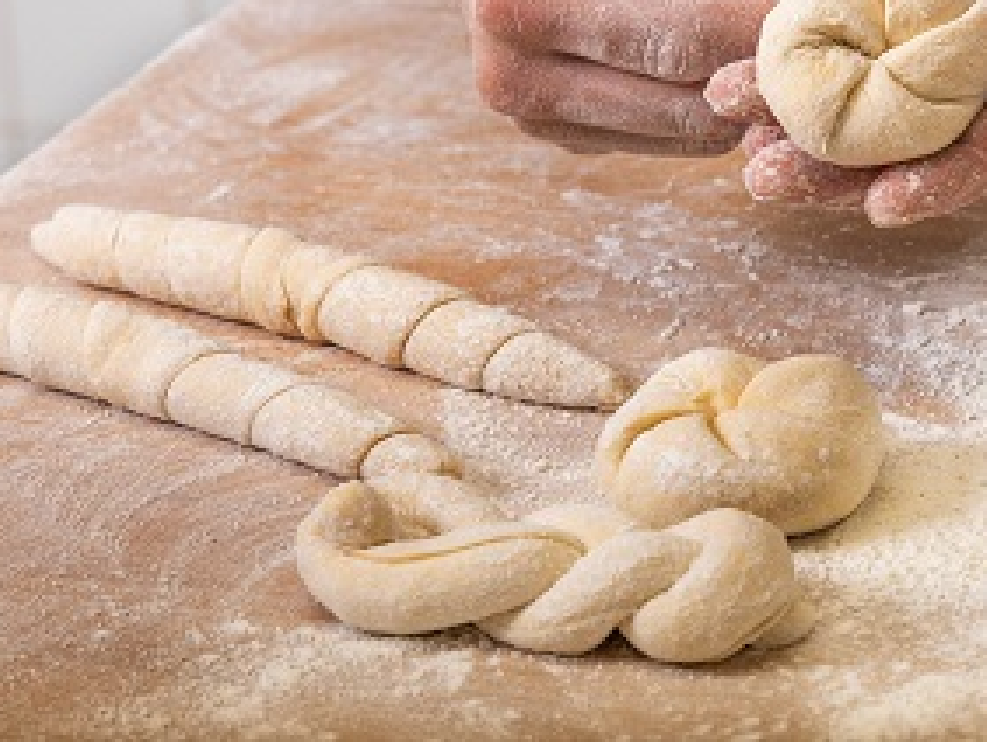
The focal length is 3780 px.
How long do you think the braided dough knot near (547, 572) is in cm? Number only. 12.6
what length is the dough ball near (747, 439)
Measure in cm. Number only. 7.3
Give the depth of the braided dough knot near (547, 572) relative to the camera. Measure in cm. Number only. 92.3
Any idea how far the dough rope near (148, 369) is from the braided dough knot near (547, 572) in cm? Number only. 16.0
